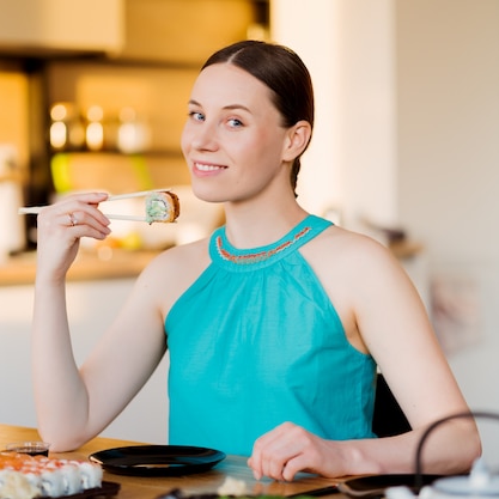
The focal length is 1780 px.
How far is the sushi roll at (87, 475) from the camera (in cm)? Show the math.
Endpoints: (74, 461), (100, 486)
True span ≈ 4.2 cm
Span in pixels = √((100 - 74)² + (486 - 461)²) = 36 px
Distance from the camera = focal length × true span / span in pixels = 1780 × 4.2 / 36 = 207.7 cm
